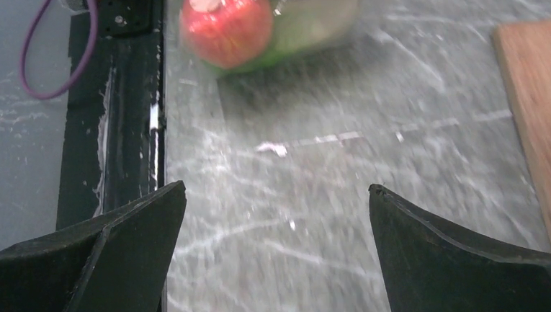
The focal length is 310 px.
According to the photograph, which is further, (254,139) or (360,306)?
(254,139)

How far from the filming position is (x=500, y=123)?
30.6 cm

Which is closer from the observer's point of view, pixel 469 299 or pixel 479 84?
pixel 469 299

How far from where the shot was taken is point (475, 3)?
13.57 inches

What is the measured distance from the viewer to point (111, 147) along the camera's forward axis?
36.6cm

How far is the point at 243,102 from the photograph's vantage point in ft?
1.175

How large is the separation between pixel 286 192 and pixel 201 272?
0.116m

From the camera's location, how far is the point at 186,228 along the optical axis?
33.1 centimetres

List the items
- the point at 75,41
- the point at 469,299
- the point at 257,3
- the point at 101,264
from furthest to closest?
1. the point at 75,41
2. the point at 257,3
3. the point at 101,264
4. the point at 469,299

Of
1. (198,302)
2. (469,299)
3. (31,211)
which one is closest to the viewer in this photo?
(469,299)

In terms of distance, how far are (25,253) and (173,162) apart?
0.291 metres

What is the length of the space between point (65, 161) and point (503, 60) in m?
0.496

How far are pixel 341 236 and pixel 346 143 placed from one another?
3.77 inches

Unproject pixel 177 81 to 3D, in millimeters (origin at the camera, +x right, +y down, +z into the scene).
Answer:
(-118, -90, 380)

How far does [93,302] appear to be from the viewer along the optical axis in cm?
8.2

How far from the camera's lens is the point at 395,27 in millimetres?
353

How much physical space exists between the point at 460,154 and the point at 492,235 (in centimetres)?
8.0

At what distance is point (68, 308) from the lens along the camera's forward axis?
0.241 feet

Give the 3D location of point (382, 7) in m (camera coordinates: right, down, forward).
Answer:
(0.126, -0.176, 0.362)

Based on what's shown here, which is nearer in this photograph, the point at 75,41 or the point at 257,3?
the point at 257,3

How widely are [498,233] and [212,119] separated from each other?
312mm

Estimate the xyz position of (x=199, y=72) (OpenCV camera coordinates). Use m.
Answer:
(-0.091, -0.101, 0.378)

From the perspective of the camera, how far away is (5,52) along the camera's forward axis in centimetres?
43.0
